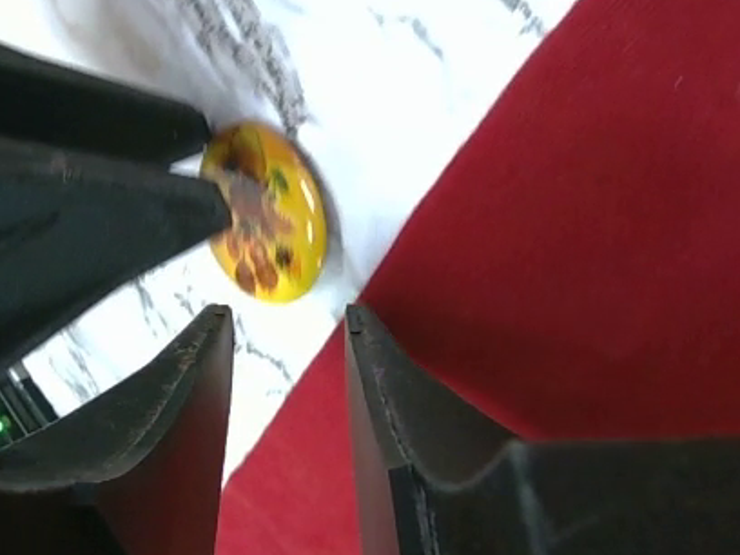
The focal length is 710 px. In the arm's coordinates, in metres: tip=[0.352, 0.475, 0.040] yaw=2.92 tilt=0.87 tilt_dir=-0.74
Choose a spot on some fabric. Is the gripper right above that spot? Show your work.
Fabric: at (648, 254)
Spot straight below the gripper: (346, 284)
Error right in the picture ≈ 0.063 m
Error up in the picture ≈ 0.035 m
Picture right, in the arm's axes = (cos(yaw), sin(yaw)) = (cos(2.92), sin(2.92)) = (-0.976, 0.220)
Picture up, in the arm's axes = (-sin(yaw), cos(yaw)) = (-0.220, -0.976)
Move = error right × picture right + error up × picture up = 0.063 × (-0.976, 0.220) + 0.035 × (-0.220, -0.976) = (-0.069, -0.020) m
Goal = tip + move = (0.352, 0.475) + (-0.069, -0.020) = (0.283, 0.455) m
Distance to move = √((-0.069)² + (-0.020)²) = 0.072 m
Lined up (within 0.02 m)? 0.072 ≥ 0.02, so no
